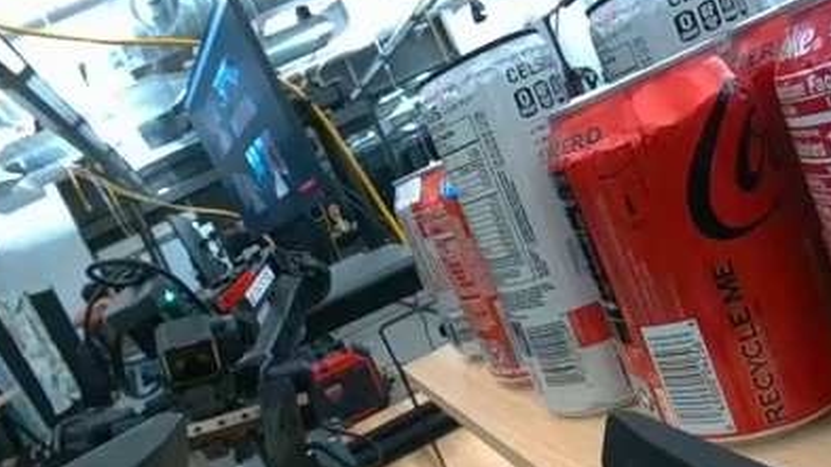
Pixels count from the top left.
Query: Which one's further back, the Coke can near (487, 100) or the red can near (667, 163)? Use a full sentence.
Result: Checking the Coke can near (487, 100) against the red can near (667, 163), the farther from the camera turns out to be the Coke can.
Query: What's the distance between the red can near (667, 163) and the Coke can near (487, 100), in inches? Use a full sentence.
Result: A straight line from the red can near (667, 163) to the Coke can near (487, 100) would be 3.0 in long.
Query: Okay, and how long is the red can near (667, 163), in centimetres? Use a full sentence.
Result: The physical length of the red can near (667, 163) comes to roughly 11.6 cm.
